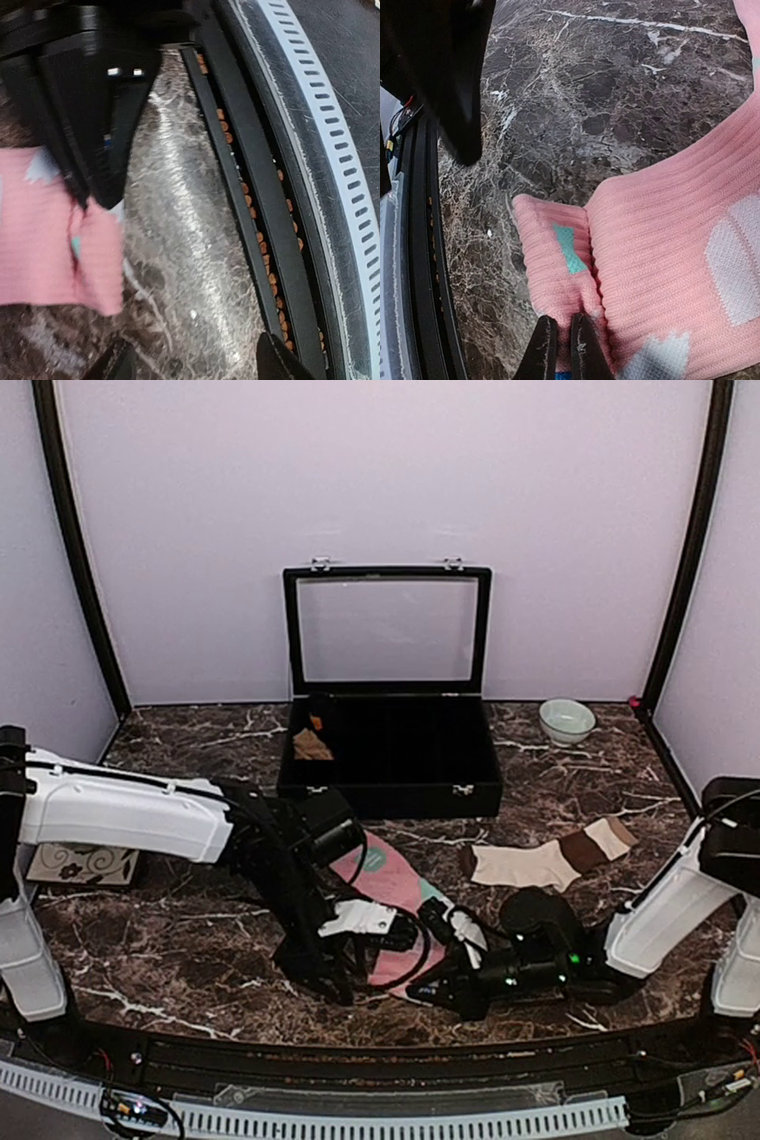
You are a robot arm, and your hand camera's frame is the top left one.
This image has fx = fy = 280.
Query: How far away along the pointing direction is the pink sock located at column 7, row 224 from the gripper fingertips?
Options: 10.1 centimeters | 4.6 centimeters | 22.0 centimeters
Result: 4.6 centimeters
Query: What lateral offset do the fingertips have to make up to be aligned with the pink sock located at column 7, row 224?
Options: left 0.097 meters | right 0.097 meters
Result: left 0.097 meters
